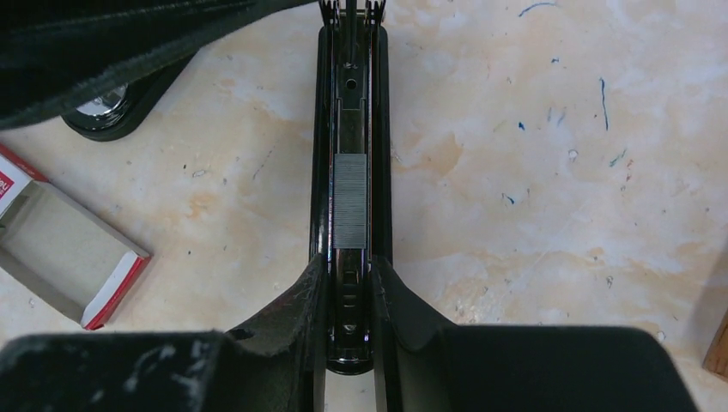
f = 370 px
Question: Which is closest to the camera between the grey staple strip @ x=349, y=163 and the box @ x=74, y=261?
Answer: The grey staple strip is closer.

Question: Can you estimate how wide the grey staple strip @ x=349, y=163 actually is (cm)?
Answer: I'd say 1.1 centimetres.

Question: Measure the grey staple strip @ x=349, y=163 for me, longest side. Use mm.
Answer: Probably 33 millimetres.

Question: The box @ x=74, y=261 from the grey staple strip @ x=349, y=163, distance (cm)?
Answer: 13.9 centimetres

